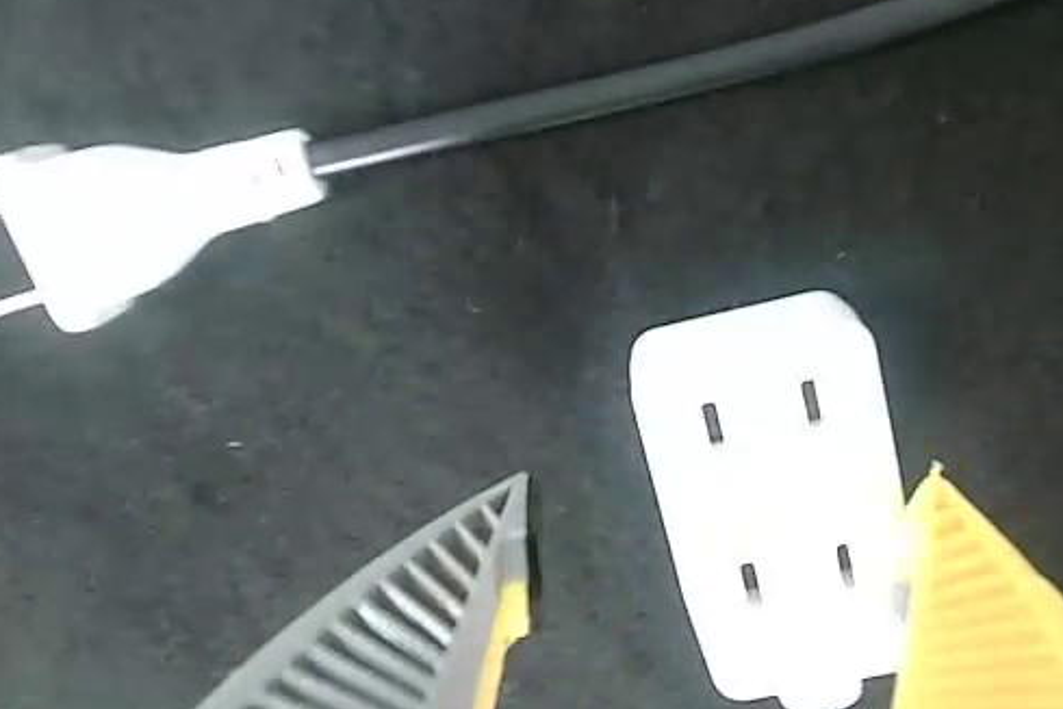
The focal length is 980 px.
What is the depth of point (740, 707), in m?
0.162
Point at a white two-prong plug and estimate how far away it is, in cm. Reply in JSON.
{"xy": [103, 220], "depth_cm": 14.2}
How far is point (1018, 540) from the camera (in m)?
0.148
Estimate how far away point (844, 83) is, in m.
0.129
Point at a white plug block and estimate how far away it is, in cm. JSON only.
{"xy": [758, 400], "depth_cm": 13.4}
